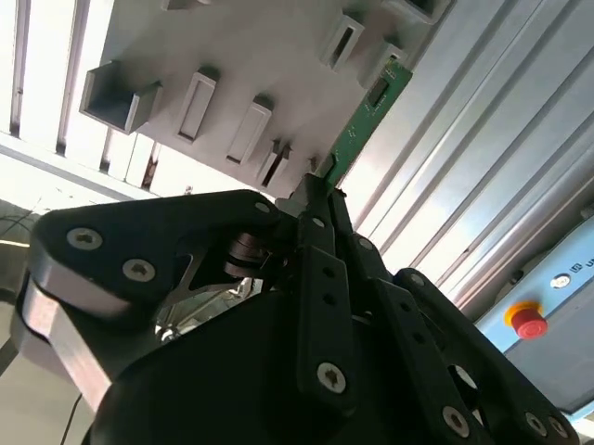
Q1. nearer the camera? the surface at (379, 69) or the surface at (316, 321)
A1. the surface at (316, 321)

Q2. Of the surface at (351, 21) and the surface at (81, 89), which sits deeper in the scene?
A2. the surface at (81, 89)

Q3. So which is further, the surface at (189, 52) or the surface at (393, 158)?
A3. the surface at (393, 158)

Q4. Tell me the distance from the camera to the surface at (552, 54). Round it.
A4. 28cm

